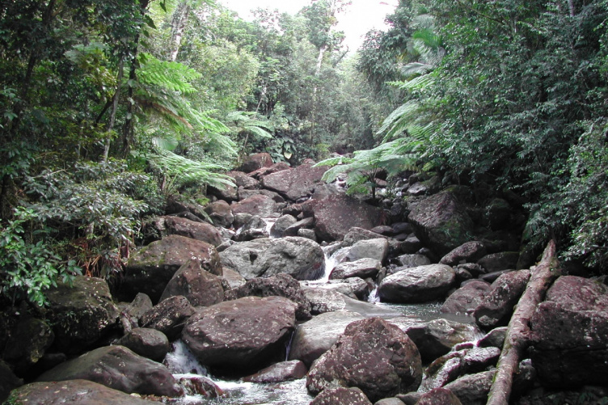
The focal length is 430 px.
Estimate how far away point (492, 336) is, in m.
4.96
